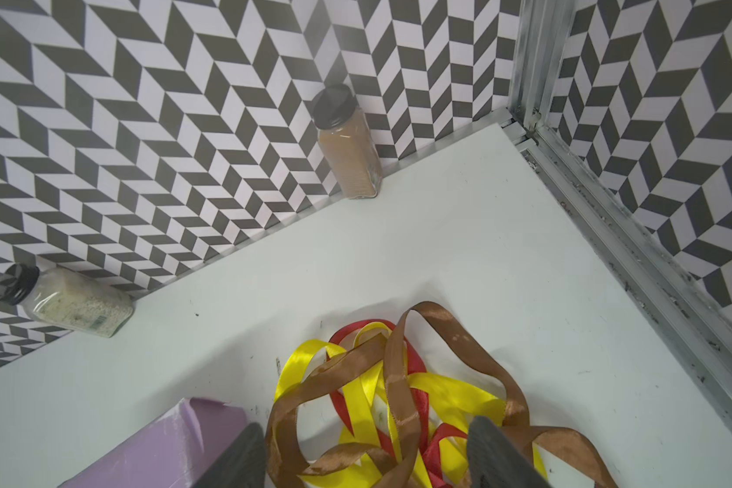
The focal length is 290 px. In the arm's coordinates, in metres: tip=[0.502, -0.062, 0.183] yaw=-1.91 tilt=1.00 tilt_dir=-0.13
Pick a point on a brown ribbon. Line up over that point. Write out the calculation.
Brown ribbon: at (564, 441)
Where the gripper would land: (410, 438)
Offset right in the picture ≈ 0.097 m
Offset up in the picture ≈ -0.001 m
Picture right, in the arm's axes = (cos(yaw), sin(yaw)) = (cos(-1.91), sin(-1.91)) = (-0.333, -0.943)
Picture up, in the arm's axes = (-sin(yaw), cos(yaw)) = (0.943, -0.333)
Move = offset right * picture right + offset up * picture up = 0.097 * (-0.333, -0.943) + (-0.001) * (0.943, -0.333) = (-0.033, -0.091) m
Target = tip + move = (0.502, -0.062) + (-0.033, -0.091) = (0.469, -0.153) m
Length of the move = sqrt((-0.033)^2 + (-0.091)^2) = 0.097 m
Lined up before the move (within 0.02 m)? 0.097 >= 0.02, so no
